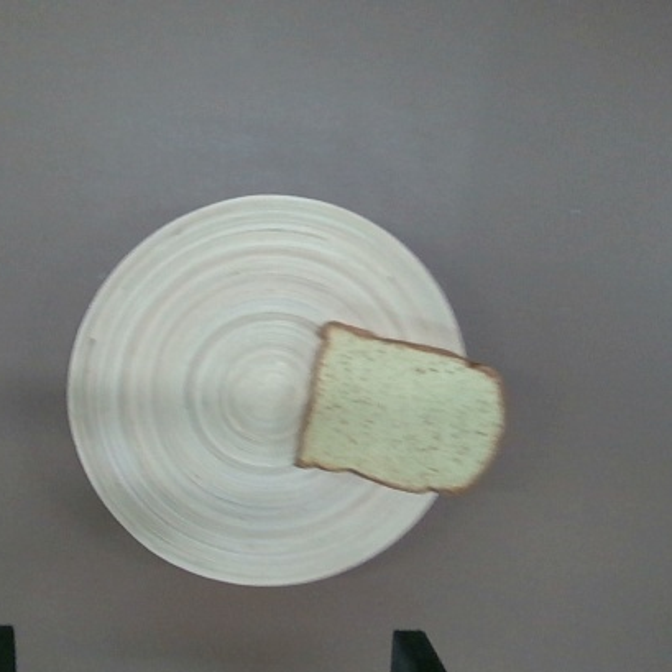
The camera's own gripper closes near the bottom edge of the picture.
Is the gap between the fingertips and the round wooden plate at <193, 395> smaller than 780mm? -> yes
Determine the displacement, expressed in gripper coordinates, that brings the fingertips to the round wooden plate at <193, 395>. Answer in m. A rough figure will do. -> left: 0.03m, up: 0.04m and forward: 0.35m
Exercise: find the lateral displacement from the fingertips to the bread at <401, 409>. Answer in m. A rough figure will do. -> right: 0.12m
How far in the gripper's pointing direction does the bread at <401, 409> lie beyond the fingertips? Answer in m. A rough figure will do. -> approximately 0.31m
